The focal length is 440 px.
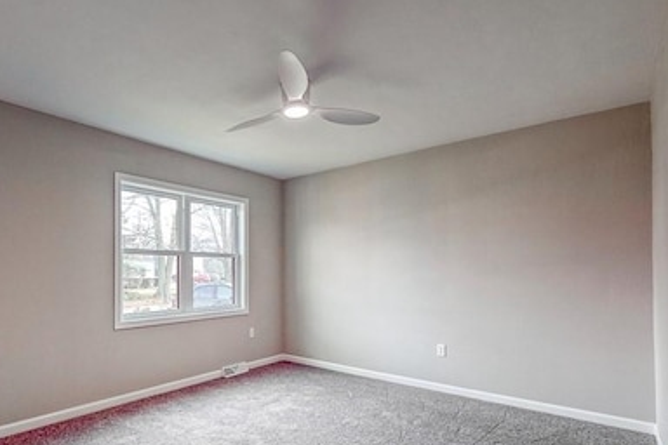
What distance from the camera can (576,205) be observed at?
4050mm

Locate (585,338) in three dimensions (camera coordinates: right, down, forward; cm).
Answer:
(196, 96, 394)

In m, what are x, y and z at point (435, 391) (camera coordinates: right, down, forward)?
(0.94, 1.68, 4.43)

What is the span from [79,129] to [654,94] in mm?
4167

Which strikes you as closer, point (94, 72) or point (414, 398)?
point (94, 72)

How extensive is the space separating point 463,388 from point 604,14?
318cm

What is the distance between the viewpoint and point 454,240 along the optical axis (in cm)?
456

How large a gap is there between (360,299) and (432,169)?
1588mm

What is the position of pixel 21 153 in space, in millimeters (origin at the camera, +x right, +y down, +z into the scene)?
(-2371, -526, 2972)

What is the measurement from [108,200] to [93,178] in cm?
23

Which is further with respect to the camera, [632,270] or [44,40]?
[632,270]

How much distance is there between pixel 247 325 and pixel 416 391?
1.98 meters

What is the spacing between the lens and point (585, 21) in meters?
2.59

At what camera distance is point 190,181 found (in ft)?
14.6

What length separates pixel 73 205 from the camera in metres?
3.30

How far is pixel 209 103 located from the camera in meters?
3.19

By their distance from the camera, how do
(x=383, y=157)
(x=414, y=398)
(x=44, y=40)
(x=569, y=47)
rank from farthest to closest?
(x=383, y=157) > (x=414, y=398) > (x=569, y=47) > (x=44, y=40)

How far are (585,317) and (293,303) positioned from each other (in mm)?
3032

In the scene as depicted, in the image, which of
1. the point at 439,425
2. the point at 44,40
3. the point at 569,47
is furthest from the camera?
the point at 439,425

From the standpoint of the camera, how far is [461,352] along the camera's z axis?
441 centimetres

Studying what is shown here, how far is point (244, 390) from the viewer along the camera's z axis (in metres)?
4.12

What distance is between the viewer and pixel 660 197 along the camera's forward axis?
3199 mm

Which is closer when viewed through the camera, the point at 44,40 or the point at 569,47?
the point at 44,40
